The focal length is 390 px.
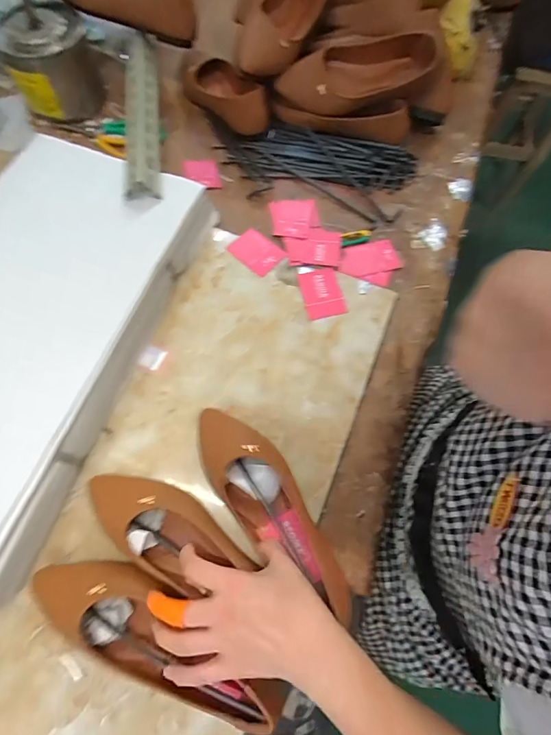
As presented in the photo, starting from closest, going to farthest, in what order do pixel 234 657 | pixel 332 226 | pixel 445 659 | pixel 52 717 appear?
pixel 234 657 → pixel 52 717 → pixel 445 659 → pixel 332 226

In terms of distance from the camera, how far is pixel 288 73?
2.024 ft

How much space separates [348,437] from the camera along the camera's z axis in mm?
480

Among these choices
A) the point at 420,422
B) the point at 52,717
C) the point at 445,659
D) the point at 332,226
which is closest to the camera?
the point at 52,717

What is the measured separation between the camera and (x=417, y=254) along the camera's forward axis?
22.92 inches

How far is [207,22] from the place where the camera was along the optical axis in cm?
79.9

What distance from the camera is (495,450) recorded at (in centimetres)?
30.1

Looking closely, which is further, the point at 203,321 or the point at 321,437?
the point at 203,321

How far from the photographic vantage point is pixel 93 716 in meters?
0.371

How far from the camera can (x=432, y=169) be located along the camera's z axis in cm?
66.9

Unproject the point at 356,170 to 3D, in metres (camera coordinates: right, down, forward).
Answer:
(0.135, -0.327, 0.640)

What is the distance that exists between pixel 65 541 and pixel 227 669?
0.223 meters

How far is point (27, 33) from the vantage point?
59.4cm

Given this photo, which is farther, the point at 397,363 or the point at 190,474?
the point at 397,363

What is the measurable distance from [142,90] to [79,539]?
0.625 metres

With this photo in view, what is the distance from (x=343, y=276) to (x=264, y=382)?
197 mm

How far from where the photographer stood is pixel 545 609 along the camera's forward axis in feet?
0.683

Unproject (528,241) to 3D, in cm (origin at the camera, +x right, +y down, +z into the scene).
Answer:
(111.3, -55.3, 169.8)

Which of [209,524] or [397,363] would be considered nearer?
[209,524]

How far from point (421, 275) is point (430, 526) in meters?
0.348

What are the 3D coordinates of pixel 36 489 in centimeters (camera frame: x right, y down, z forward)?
(-24.6, 12.5, 39.7)

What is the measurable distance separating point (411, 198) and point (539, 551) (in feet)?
1.882

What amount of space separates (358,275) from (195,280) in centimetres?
23.6
